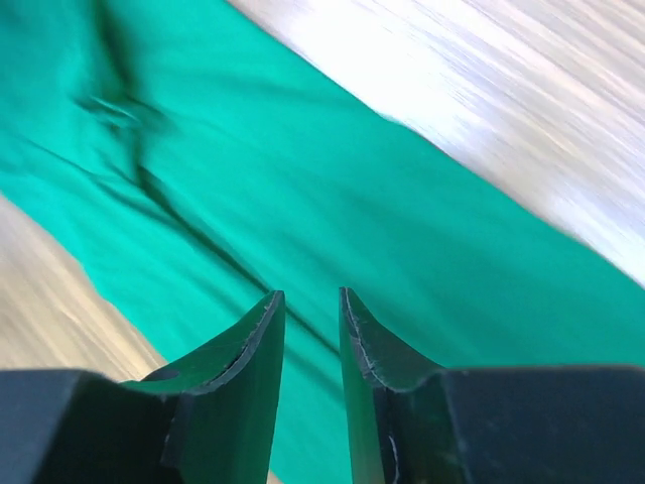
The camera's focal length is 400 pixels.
**what depth is the point at (229,308) at
Options: 48.6 cm | 24.2 cm | 197.1 cm | 97.9 cm**
24.2 cm

**what depth is the point at (130,43) at
Options: 38.9 cm | 23.8 cm**
23.8 cm

**what depth is the point at (205,276) at
Options: 48.1 cm | 12.4 cm | 24.4 cm | 94.5 cm**
24.4 cm

**what depth is the point at (128,237) at
Options: 44.4 cm | 74.4 cm | 26.5 cm**
26.5 cm

**what depth is the point at (491,196) at
Options: 26.5 cm | 11.5 cm | 40.3 cm | 17.4 cm**
17.4 cm

**what depth is the point at (626,236) at
Options: 6.1 cm | 9.7 cm | 25.1 cm | 15.6 cm**
15.6 cm

